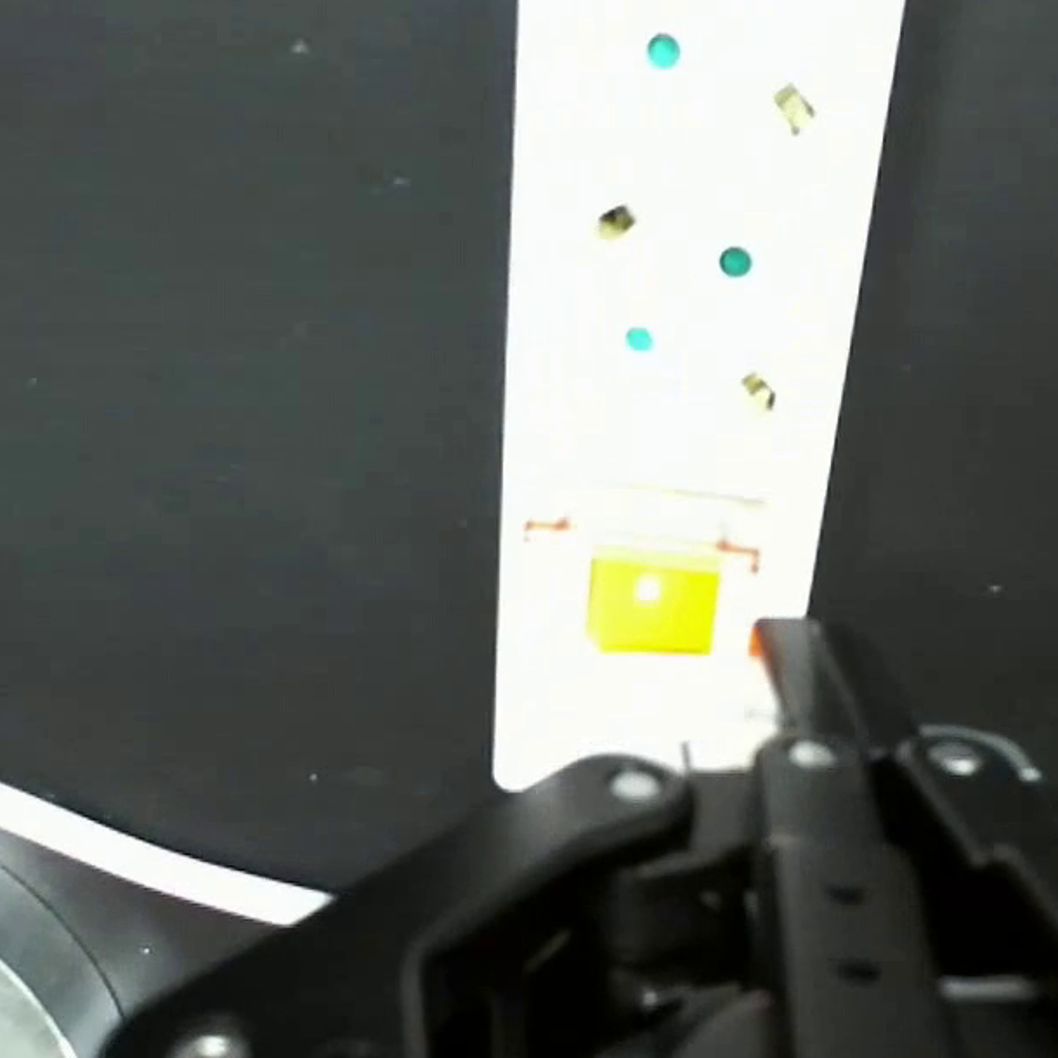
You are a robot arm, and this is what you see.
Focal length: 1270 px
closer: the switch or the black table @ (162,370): the switch
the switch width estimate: 0.8 in
